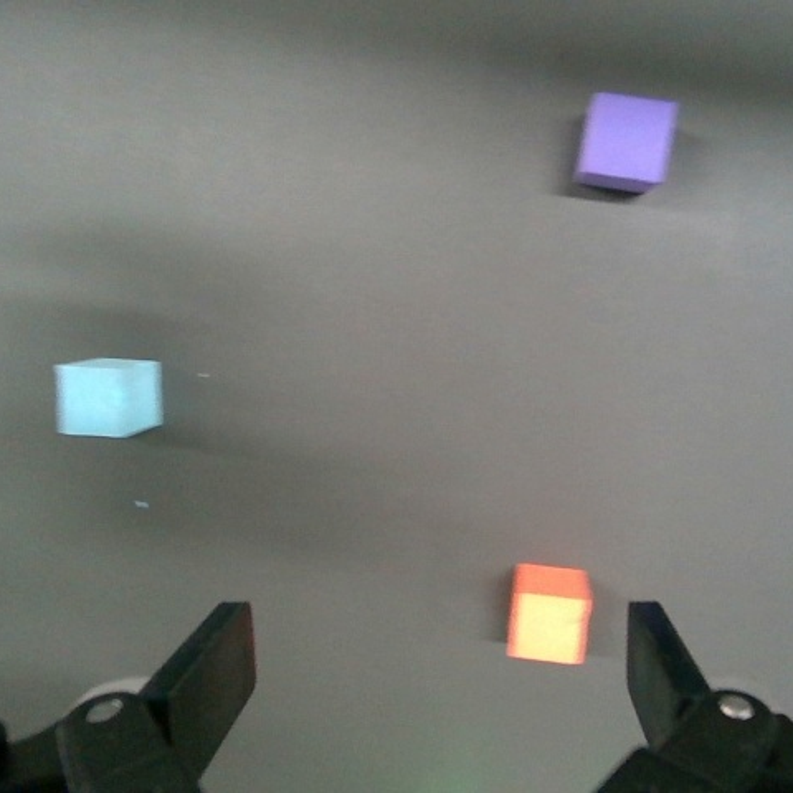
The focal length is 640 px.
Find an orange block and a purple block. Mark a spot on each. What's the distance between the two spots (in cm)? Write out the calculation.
Orange block: pixel (552, 595), depth: about 56.6 cm
Purple block: pixel (628, 131), depth: about 49.0 cm
Gap across the image: about 38.4 cm
Depth gap = 56.6 - 49.0 = 7.6 cm
Total distance = sqrt(gap across the image^2 + depth gap^2) = sqrt(38.4^2 + 7.6^2) = 39.1 cm
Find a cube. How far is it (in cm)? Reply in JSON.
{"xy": [108, 397], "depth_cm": 55.9}
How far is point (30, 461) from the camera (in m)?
0.638
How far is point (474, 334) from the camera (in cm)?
58.4
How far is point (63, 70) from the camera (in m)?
0.570
